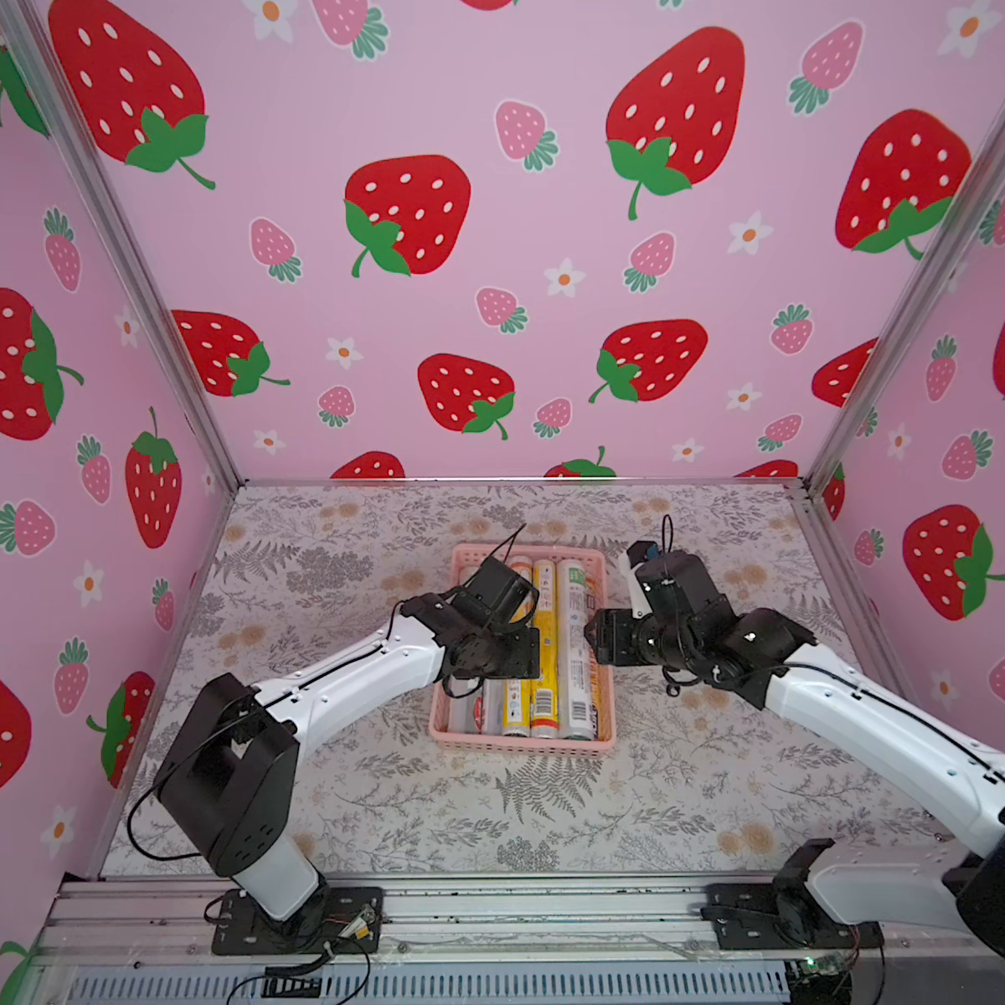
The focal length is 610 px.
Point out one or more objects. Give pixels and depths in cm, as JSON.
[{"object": "aluminium base rail frame", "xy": [645, 940], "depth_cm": 74.2}]
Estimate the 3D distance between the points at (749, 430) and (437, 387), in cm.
60.6
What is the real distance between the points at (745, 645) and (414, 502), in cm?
77.7
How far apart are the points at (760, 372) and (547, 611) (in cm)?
58.2
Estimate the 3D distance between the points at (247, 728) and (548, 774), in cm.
50.7
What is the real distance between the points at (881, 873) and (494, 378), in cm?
87.5
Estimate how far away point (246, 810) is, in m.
0.435
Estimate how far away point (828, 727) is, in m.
0.509
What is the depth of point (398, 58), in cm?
74.9
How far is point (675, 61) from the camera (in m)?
0.746
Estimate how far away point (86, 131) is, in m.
0.785
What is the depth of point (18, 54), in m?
0.705
